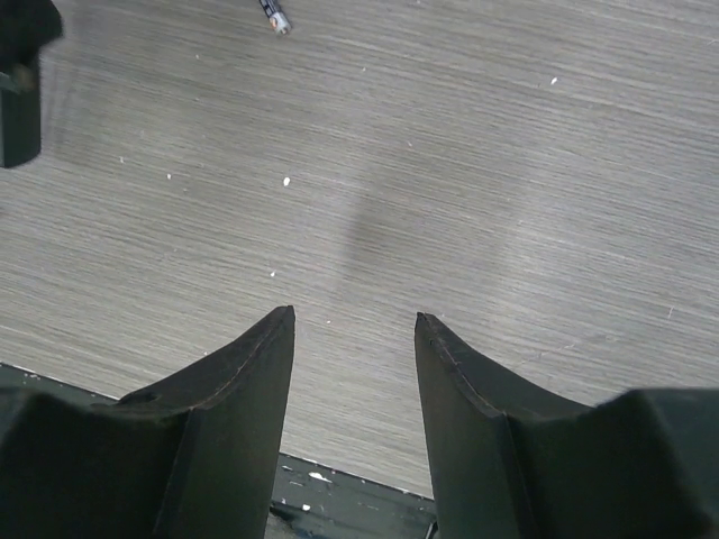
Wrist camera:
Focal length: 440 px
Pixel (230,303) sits 30 cm from the camera.
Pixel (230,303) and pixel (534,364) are 21 cm apart.
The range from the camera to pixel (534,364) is 29 cm.
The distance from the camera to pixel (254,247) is 29 cm.
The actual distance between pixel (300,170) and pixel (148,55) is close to 12 cm.
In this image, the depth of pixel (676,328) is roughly 28 cm.
